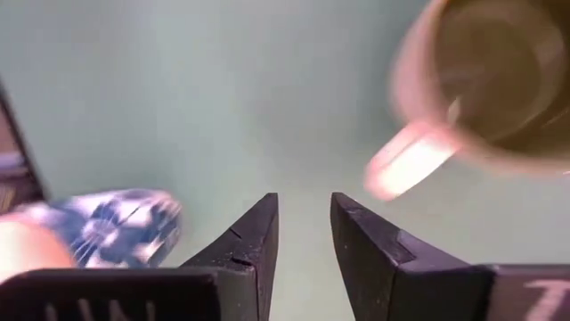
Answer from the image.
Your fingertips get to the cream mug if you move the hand 11.5 cm right, 2.7 cm up and 8.9 cm forward.
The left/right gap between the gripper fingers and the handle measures 6.1 cm right.
